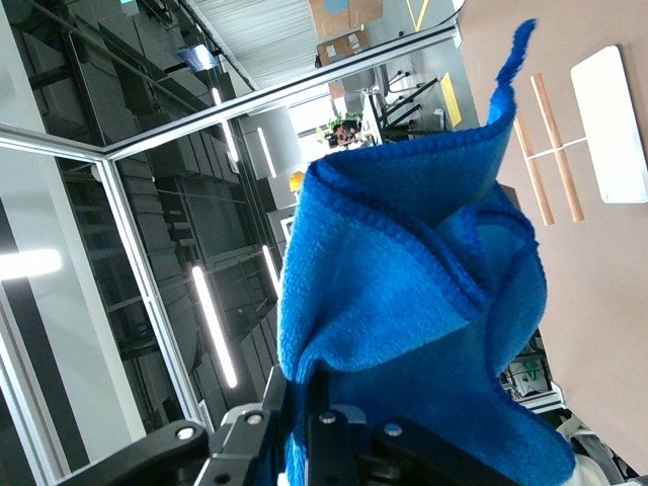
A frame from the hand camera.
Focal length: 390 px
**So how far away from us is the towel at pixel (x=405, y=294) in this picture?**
roughly 13 cm

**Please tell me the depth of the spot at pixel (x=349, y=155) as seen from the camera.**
roughly 12 cm

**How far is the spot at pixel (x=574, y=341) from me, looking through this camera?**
roughly 99 cm

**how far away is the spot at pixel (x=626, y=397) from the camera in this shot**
roughly 83 cm

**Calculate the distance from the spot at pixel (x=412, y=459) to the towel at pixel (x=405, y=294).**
roughly 5 cm

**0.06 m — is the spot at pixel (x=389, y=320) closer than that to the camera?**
no

